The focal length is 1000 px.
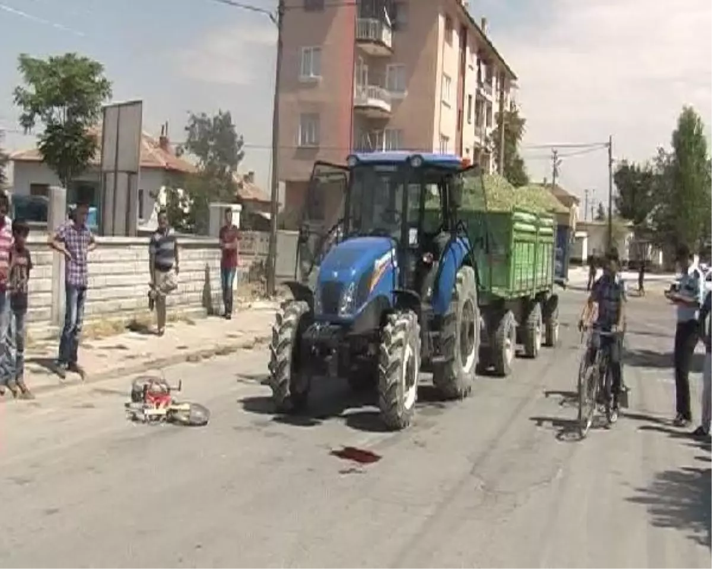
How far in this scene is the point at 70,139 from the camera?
137 ft

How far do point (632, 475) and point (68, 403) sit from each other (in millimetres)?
5986

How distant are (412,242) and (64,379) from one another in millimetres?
4460

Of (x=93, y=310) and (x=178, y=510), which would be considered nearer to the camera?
(x=178, y=510)

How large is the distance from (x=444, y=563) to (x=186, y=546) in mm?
1557

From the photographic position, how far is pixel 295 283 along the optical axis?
11047mm

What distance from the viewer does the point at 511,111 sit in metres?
70.6

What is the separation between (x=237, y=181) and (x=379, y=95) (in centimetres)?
875

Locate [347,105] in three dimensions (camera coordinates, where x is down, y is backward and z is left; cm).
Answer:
(-876, -4916, 42)

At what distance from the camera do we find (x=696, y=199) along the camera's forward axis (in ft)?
258

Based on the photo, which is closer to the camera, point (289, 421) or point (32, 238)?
point (289, 421)

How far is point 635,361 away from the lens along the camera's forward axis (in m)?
19.0

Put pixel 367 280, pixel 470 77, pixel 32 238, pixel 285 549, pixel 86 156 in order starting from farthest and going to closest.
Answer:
pixel 470 77
pixel 86 156
pixel 32 238
pixel 367 280
pixel 285 549

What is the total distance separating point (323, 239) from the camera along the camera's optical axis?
1182cm

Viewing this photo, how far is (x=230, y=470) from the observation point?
8.11 metres

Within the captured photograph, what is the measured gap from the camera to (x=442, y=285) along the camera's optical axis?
11578mm

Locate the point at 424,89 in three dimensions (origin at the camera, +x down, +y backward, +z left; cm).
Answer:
(-1015, -5212, -356)

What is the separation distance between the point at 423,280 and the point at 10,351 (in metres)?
4.60

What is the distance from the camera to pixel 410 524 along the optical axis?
22.4 ft

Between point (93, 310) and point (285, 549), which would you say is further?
point (93, 310)

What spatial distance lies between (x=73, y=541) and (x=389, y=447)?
3.83 m

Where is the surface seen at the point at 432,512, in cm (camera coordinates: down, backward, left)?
(163, -714, -55)

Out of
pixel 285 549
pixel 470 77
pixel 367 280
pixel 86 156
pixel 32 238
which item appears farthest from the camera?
pixel 470 77
